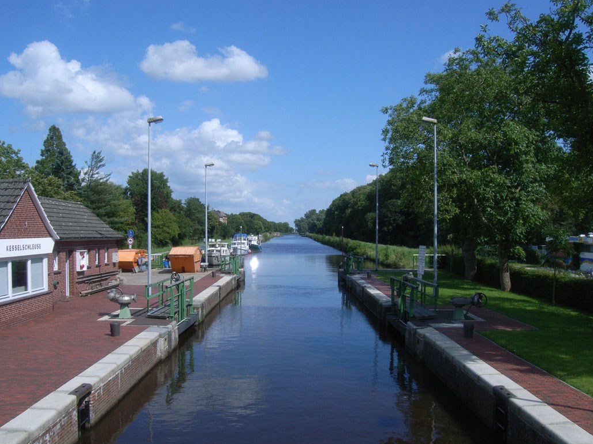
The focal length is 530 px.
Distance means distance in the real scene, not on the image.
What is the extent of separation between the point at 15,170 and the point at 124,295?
104 feet

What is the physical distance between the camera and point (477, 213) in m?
24.4

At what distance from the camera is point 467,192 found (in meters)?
24.0

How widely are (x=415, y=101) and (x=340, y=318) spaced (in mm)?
15040

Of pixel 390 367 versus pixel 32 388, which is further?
pixel 390 367

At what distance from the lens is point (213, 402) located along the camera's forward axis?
417 inches

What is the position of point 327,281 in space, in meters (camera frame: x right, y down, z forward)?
(2.05, 3.97, 35.65)

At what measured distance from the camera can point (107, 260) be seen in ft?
80.2

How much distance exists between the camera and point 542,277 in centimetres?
2108

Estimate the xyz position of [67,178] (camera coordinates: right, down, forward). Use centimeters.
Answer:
(-2130, -404, 4997)

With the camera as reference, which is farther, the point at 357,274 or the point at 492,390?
the point at 357,274

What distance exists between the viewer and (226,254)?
44606 millimetres

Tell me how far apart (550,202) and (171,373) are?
31.6m

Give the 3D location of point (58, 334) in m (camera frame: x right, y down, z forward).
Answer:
(-5.86, 2.78, 13.08)

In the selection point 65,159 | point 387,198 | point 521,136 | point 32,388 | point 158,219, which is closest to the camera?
point 32,388

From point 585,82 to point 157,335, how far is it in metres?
11.9

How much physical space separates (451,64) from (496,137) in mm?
5286

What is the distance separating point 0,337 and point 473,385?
10.7 metres

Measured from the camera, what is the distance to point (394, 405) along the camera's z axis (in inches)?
417

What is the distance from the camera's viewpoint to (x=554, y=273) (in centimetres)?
1967

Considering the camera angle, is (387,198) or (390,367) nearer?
(390,367)

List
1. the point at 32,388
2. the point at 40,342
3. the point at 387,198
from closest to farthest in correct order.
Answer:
1. the point at 32,388
2. the point at 40,342
3. the point at 387,198

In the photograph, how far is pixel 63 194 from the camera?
42780mm
